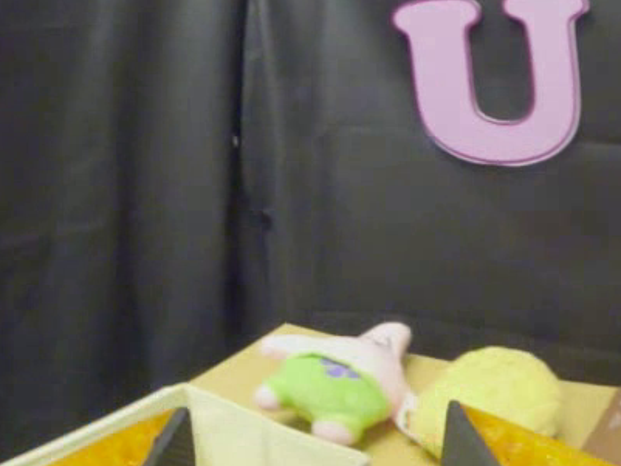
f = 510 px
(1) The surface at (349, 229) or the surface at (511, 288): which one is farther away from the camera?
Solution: the surface at (349, 229)
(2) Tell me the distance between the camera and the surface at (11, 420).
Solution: 71.5 centimetres
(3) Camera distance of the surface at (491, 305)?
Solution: 81.9 centimetres
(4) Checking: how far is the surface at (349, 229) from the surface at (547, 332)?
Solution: 41.5 centimetres
